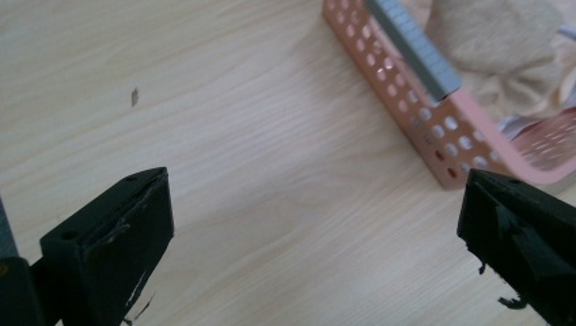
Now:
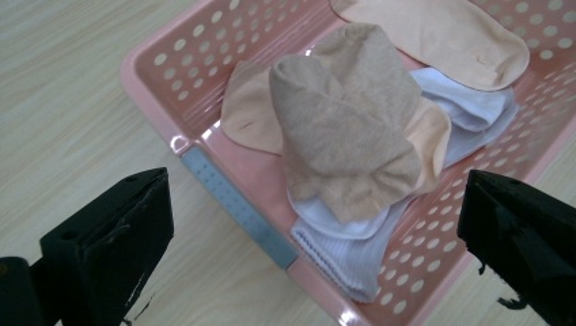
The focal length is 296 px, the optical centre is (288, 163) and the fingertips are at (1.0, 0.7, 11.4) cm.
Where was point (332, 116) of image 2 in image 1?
[492, 4]
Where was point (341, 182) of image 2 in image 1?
[474, 81]
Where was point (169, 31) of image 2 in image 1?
out of view
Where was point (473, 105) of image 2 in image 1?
out of view
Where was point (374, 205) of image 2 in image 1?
[496, 112]
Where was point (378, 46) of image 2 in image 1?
out of view
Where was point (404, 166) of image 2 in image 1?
[542, 72]
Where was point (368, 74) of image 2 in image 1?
out of view
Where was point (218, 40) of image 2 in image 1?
out of view
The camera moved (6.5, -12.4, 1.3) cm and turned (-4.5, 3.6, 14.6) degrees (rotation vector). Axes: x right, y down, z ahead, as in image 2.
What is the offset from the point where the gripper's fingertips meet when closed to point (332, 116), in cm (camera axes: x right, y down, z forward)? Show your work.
Same point in image 1: (492, 4)
Lens distortion: small
With the camera's turn undone = (492, 4) rotated by (4.5, -3.6, -14.6) degrees = (426, -66)
Parallax in y = -66 − 116 = -182 px
Pixels from centre = -66 − 163 = -229 px
Depth = (focal length × move down − pixels from centre × move ahead) ÷ parallax = (296 × (-12.4) − (-229) × 1.3) ÷ (-182) = (-3670.4 − (-297.7)) ÷ (-182) = -3372.7 ÷ (-182) = 18.5 cm
Right of the camera = (x − centre x) × depth ÷ focal length = (332 − 288) × 18.5 ÷ 296 = 2.8 cm
Down from the camera = (y − centre y) × depth ÷ focal length = (116 − 163) × 18.5 ÷ 296 = -2.9 cm
Offset = (right, down, depth) − fingertips = (2.8, -2.9, 18.5) − (1.0, 0.7, 11.4) = (1.8, -3.6, 7.1) cm
Would the fingertips close on that exact spot? no
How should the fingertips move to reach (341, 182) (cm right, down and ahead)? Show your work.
Same point in image 1: (474, 81)
Lens distortion: small
With the camera's turn undone = (474, 81) rotated by (4.5, -3.6, -14.6) degrees = (425, 17)
Parallax in y = 17 − 182 = -165 px
Pixels from centre = 17 − 163 = -146 px
Depth = (focal length × move down − pixels from centre × move ahead) ÷ parallax = (296 × (-12.4) − (-146) × 1.3) ÷ (-165) = (-3670.4 − (-189.8)) ÷ (-165) = -3480.6 ÷ (-165) = 21.1 cm
Right of the camera = (x − centre x) × depth ÷ focal length = (341 − 288) × 21.1 ÷ 296 = 3.8 cm
Down from the camera = (y − centre y) × depth ÷ focal length = (182 − 163) × 21.1 ÷ 296 = 1.4 cm
Offset = (right, down, depth) − fingertips = (3.8, 1.4, 21.1) − (1.0, 0.7, 11.4) = (2.8, 0.7, 9.7) cm
Would the fingertips close on that exact spot? no
